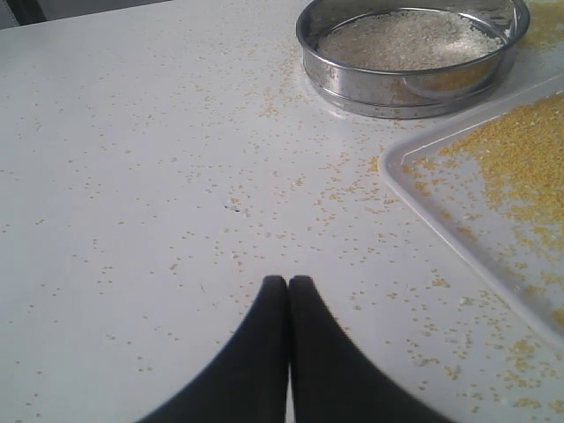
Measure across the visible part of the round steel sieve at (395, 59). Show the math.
Actual size ≈ 17.8 cm
Edge pixels: (303, 59), (514, 59)
Size in pixels = 514 - 303 = 211 px
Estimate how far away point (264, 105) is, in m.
0.42
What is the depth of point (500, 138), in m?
0.33
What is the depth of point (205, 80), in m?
0.47
